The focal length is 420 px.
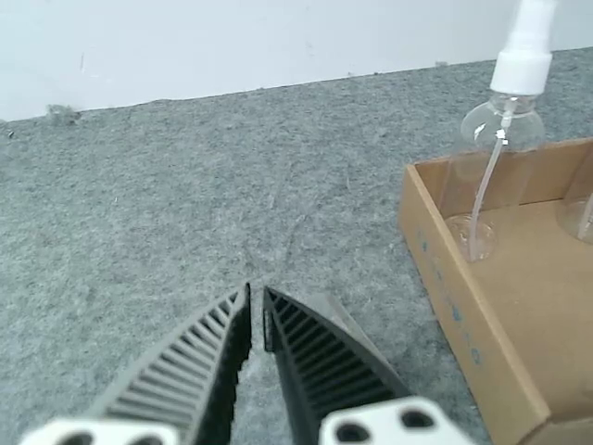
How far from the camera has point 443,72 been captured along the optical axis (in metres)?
0.516

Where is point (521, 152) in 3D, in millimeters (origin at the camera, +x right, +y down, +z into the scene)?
(137, -45, 255)

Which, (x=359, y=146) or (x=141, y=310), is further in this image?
(x=359, y=146)

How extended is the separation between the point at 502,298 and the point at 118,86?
51.3cm

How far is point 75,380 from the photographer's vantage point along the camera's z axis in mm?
283

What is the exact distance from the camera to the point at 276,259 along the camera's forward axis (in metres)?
0.344

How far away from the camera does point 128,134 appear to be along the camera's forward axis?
19.35 inches

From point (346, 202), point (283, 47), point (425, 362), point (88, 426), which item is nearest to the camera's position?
point (88, 426)

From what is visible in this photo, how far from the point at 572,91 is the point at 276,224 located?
37.3 cm

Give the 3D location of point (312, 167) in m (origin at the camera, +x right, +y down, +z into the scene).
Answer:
(0.017, -0.059, 0.421)

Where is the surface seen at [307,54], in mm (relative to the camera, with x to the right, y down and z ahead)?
(14, -217, 528)

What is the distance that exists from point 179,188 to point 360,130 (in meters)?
0.202

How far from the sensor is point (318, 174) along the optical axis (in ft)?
1.350

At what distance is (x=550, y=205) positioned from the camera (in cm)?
34.3

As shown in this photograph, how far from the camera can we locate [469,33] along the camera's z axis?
1.697 ft

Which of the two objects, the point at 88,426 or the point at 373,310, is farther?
the point at 373,310

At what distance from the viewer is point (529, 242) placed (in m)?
0.320

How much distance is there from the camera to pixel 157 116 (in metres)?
0.512

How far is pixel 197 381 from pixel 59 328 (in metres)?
0.277

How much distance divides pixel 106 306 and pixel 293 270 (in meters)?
0.147

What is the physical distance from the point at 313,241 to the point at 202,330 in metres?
0.252

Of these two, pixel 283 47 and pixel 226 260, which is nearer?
pixel 226 260

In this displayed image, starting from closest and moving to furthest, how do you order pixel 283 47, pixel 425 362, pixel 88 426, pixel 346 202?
pixel 88 426, pixel 425 362, pixel 346 202, pixel 283 47
